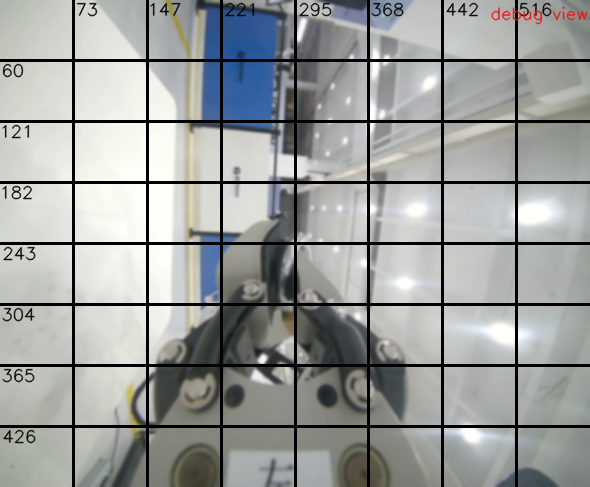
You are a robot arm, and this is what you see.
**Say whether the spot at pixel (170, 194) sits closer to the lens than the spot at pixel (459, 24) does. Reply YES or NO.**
YES

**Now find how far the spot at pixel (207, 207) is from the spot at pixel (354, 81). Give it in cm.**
865

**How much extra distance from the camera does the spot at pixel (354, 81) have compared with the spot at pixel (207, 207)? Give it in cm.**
520

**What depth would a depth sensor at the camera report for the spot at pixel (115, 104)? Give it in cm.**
30

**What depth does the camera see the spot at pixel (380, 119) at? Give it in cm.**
750

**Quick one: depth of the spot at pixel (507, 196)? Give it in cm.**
426

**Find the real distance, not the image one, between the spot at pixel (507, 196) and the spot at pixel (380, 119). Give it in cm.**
484

